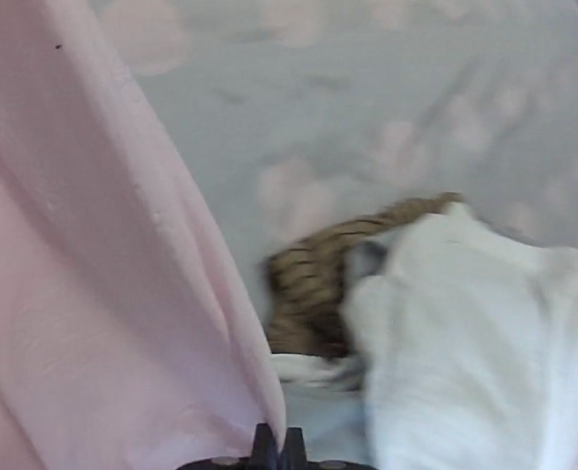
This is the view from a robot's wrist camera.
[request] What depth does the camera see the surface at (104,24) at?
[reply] Roughly 32.4 centimeters.
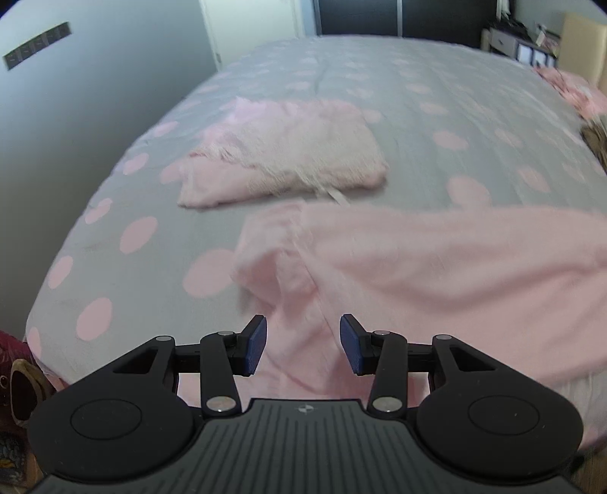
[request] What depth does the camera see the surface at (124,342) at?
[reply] Roughly 28.0 centimeters.
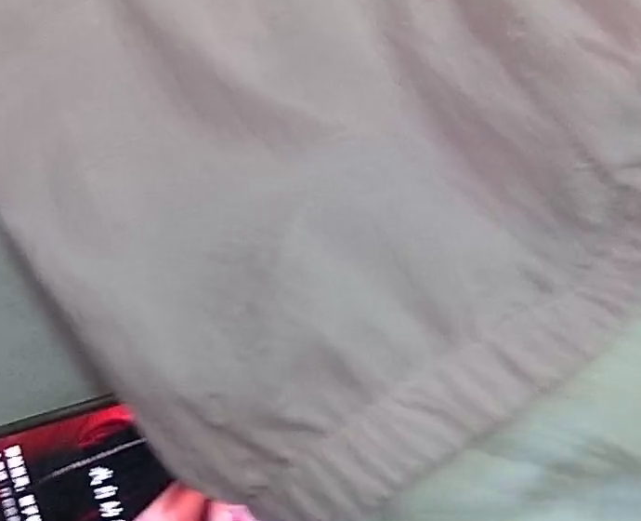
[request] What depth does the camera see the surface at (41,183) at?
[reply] Roughly 21.3 centimeters.
